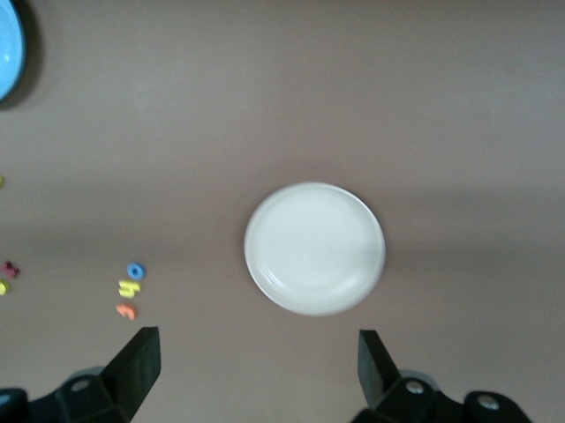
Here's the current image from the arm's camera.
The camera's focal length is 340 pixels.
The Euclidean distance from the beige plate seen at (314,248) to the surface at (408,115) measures 22.9 cm.
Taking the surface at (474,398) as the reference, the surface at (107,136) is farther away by 40.7 cm.
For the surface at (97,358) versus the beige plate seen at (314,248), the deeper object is the surface at (97,358).
